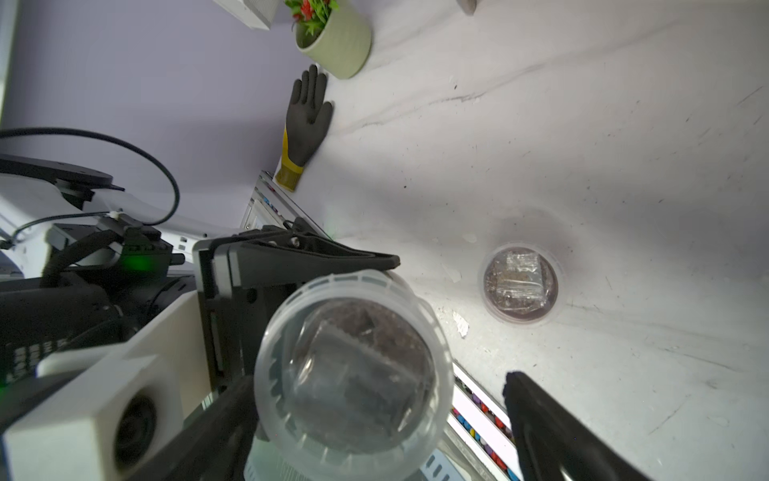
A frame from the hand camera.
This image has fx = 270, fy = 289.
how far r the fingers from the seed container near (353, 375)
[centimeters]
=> Approximately 1.1 centimeters.
